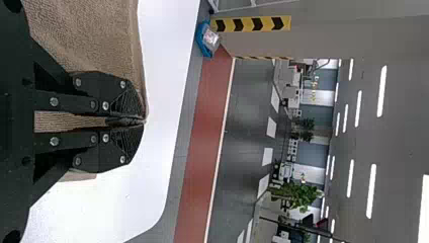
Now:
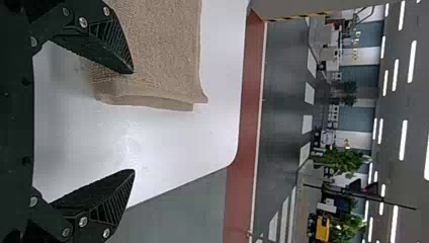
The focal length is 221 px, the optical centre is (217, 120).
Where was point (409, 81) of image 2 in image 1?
[356, 125]
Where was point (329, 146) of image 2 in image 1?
[286, 179]
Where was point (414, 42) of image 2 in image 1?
[360, 91]
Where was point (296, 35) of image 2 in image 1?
[263, 73]
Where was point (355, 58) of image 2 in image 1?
[313, 98]
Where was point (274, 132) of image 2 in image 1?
[234, 161]
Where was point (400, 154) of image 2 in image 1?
[347, 191]
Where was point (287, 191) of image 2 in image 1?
[244, 224]
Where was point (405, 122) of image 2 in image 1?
[352, 161]
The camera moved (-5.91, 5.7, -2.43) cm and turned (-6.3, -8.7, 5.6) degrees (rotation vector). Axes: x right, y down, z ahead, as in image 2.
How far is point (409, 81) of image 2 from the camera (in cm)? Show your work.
In image 1: (356, 125)
Lens distortion: small
Corrected for the turn = (356, 125) rotated by (6.3, 8.7, -5.6) degrees = (408, 83)
Parallax in y = 83 − 81 = 2 px, too small to triangulate
Depth by eye ≈ 678.7 cm
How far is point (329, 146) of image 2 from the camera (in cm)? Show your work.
In image 1: (286, 179)
Lens distortion: small
Corrected for the turn = (286, 179) rotated by (6.3, 8.7, -5.6) degrees = (328, 148)
Parallax in y = 148 − 146 = 2 px, too small to triangulate
Depth by eye ≈ 861.0 cm
